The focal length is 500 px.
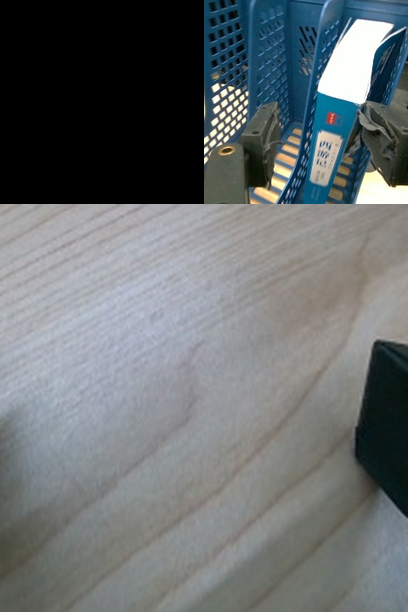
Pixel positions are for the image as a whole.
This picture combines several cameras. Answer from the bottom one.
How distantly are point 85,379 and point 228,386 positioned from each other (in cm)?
3.1

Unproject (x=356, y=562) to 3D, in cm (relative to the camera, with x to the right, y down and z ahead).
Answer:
(2.8, 2.9, 9.8)

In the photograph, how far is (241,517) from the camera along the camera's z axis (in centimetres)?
9.8

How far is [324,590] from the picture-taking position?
95 millimetres

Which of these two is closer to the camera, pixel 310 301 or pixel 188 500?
pixel 188 500

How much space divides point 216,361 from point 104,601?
0.178ft

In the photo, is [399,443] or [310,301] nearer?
[399,443]

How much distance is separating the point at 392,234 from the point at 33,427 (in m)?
0.101

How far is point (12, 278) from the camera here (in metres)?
0.113

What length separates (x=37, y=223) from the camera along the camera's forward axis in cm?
12.0

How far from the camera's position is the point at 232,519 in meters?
0.098

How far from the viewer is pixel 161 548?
9.4 cm

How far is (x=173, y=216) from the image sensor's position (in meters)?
0.125

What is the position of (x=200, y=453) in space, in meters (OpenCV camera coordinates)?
(-0.001, 0.009, 0.102)

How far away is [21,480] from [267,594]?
0.051m

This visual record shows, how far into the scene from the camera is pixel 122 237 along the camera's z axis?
0.121 metres

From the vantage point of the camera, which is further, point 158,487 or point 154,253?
point 154,253
